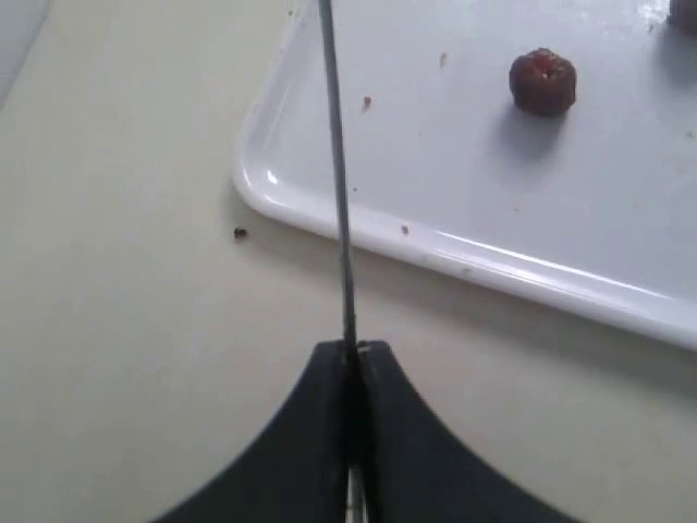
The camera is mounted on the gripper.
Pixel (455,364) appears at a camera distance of 20.2 centimeters.
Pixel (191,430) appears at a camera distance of 21.9 centimeters.
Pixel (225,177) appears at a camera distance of 25.3 centimeters.
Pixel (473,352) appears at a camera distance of 20.2 centimeters.
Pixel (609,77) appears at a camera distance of 22.1 centimeters.
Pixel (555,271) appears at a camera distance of 20.0 centimeters.
